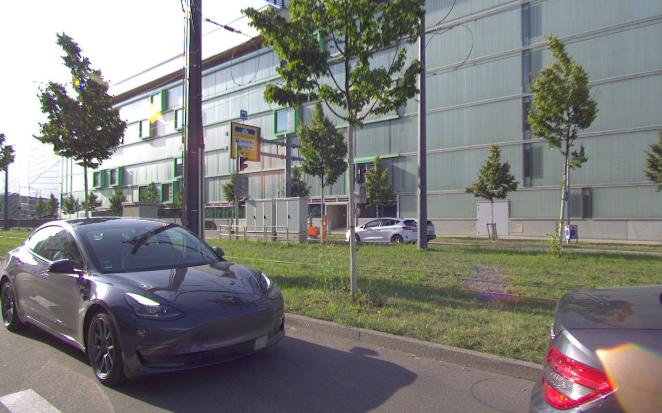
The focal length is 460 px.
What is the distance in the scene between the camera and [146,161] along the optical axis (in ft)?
249

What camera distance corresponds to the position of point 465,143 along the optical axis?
129 ft

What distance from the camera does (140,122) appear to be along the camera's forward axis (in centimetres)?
7604

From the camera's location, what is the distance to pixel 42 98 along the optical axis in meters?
13.0

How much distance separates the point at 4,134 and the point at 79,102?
40.0ft

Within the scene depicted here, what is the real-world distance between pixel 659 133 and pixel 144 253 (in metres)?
35.0

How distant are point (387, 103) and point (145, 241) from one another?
3930 mm

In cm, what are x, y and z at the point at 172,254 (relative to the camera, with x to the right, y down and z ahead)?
(-208, 62, 597)

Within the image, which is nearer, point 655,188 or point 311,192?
point 655,188

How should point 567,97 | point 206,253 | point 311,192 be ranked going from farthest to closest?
1. point 311,192
2. point 567,97
3. point 206,253

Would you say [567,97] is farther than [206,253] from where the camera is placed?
Yes

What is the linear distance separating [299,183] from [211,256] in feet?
131

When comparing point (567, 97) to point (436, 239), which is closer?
point (567, 97)

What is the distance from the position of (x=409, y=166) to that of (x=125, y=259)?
38861 millimetres

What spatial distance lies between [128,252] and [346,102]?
4.00 meters

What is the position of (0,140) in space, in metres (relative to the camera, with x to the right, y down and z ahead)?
(-16.04, -3.10, 21.79)

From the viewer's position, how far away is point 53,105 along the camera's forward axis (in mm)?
13169

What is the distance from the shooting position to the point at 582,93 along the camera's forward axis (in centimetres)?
1368

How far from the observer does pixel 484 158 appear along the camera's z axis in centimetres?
3842

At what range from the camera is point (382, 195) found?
3826 cm

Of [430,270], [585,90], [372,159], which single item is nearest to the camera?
[430,270]

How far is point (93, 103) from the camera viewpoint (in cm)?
1355

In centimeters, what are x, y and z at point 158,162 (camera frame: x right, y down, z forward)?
(-2772, -693, 7300)
